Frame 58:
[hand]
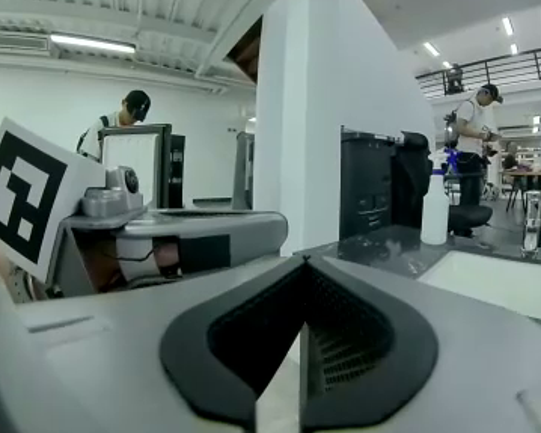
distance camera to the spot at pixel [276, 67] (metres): 1.7
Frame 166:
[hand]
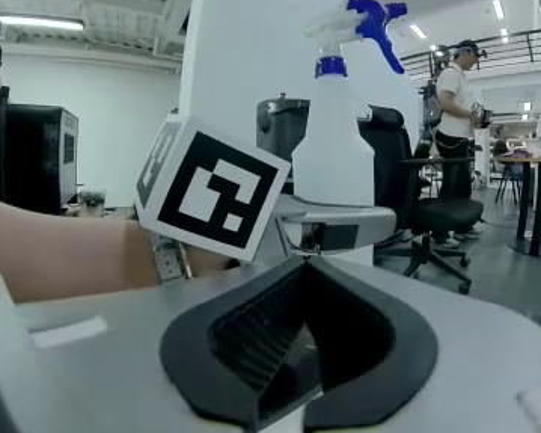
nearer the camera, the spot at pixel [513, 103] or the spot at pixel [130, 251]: spot at pixel [130, 251]
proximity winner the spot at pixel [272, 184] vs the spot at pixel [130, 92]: spot at pixel [272, 184]
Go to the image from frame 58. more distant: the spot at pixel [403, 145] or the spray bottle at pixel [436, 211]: spot at pixel [403, 145]
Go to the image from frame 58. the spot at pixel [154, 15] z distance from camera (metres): 2.0
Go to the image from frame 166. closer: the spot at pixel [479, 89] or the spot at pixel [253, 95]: spot at pixel [253, 95]
